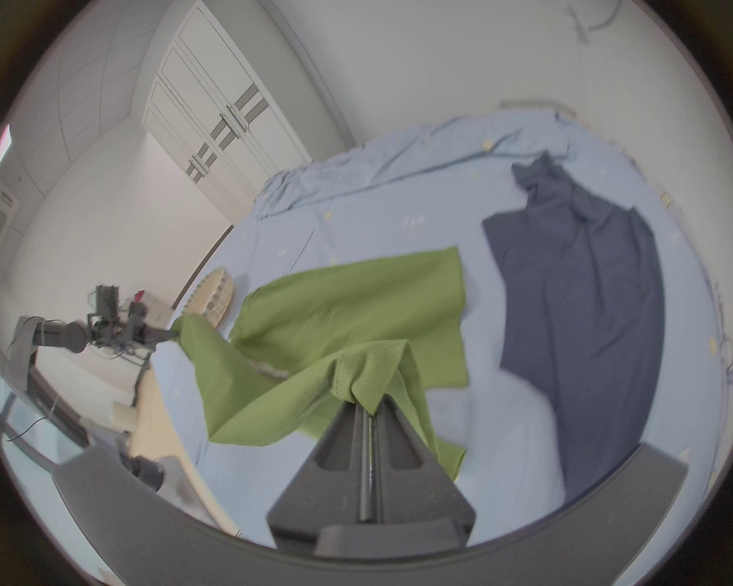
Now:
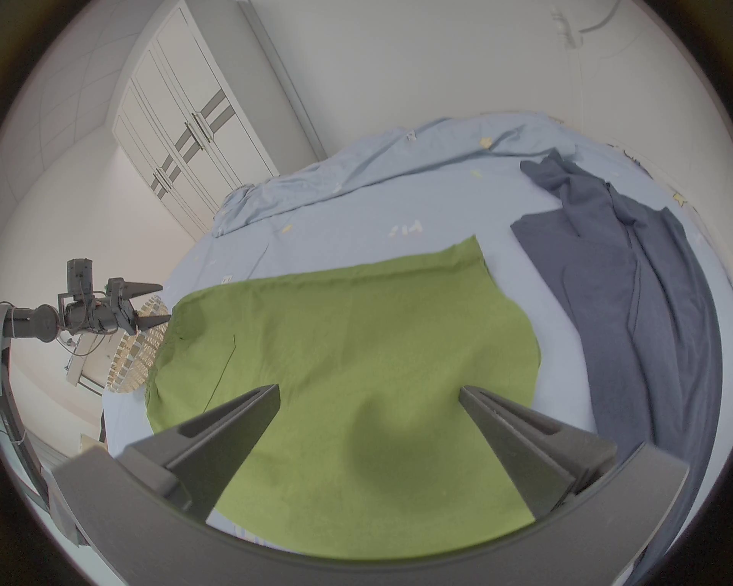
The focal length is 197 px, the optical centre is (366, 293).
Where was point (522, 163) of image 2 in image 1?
[513, 165]
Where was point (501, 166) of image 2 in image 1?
[495, 167]
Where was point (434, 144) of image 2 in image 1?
[444, 147]
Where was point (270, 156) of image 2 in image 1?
[303, 145]
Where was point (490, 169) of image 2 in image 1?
[486, 170]
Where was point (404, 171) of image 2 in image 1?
[419, 171]
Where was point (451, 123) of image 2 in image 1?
[461, 125]
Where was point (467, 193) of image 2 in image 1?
[461, 194]
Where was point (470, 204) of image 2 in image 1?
[461, 203]
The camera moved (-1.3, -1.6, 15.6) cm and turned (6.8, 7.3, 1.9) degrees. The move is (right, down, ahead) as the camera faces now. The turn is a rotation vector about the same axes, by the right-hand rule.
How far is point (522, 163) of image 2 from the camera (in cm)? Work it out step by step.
Match in image 1: (513, 165)
Lens distortion: too large to triangulate
Depth ≈ 29.4 cm
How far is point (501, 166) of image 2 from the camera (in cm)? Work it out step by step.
Match in image 1: (495, 167)
Lens distortion: too large to triangulate
Depth ≈ 32.5 cm
